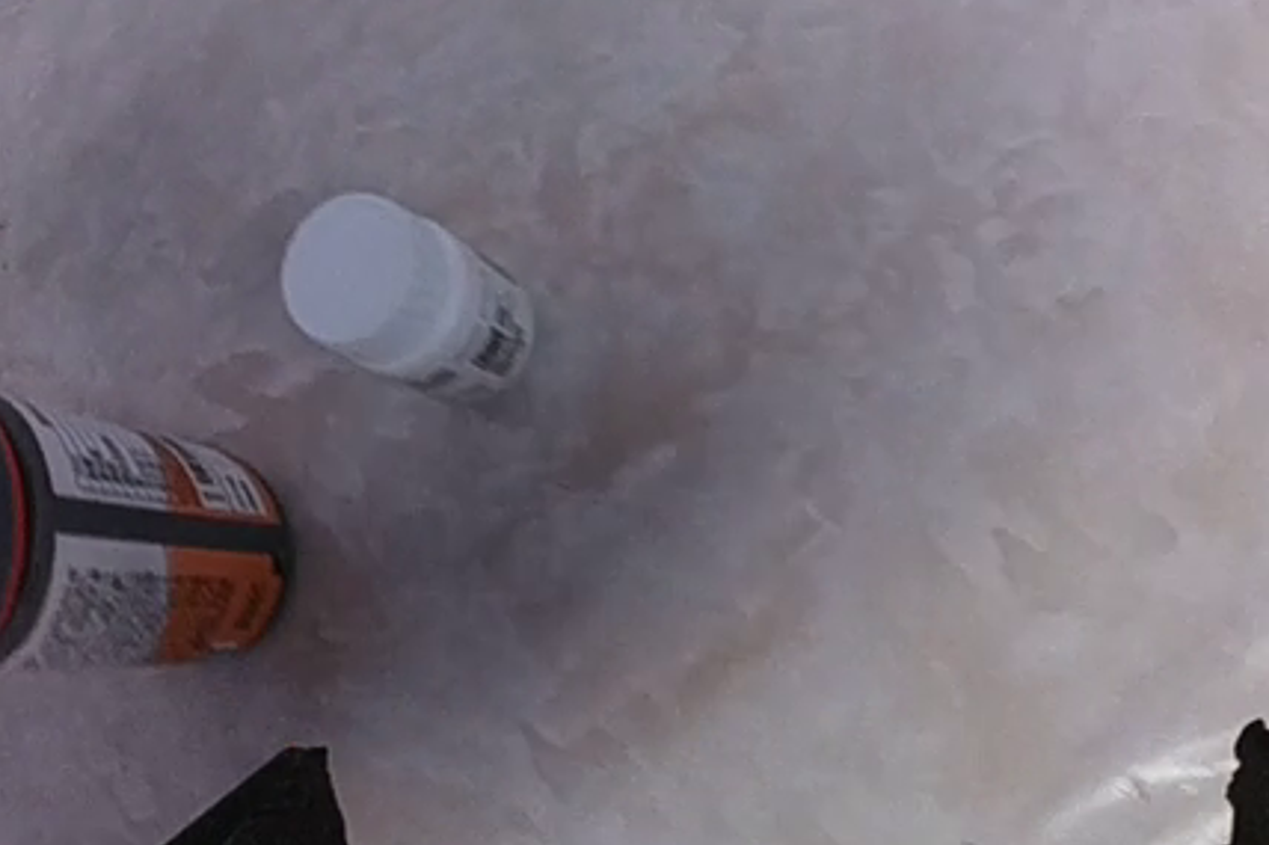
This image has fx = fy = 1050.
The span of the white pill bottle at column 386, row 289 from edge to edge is 30 mm.
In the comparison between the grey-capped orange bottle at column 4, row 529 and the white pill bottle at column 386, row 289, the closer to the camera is the grey-capped orange bottle.
